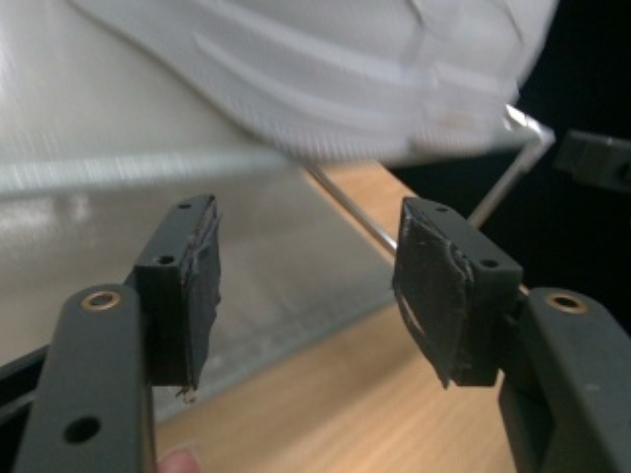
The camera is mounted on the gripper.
(1) Q: distance between the point at <286, 339> and the point at <225, 192>?
1. 0.111 m 2. 0.191 m 3. 0.567 m 4. 0.329 m
Solution: 2.
(2) Which lies at a shorter distance from the camera: the point at <626, 178> or the point at <490, 194>?
1. the point at <490, 194> 2. the point at <626, 178>
Solution: 2.
(3) distance from the point at <626, 178> to the point at <572, 393>?
1. 0.614 m 2. 0.280 m 3. 1.349 m
Solution: 2.
(4) Camera-to-point at <312, 438> range?
1. 0.297 m 2. 0.518 m
Solution: 1.
(5) distance the point at <135, 207> and the point at <490, 194>
1. 0.340 m 2. 0.684 m
Solution: 1.
(6) Of the two, the point at <572, 393> and the point at <135, 207>, which one is farther back?
1. the point at <135, 207> 2. the point at <572, 393>
Solution: 1.
(7) From where the camera stands, is the point at <286, 339> or the point at <225, 192> closer?
1. the point at <225, 192> 2. the point at <286, 339>
Solution: 2.
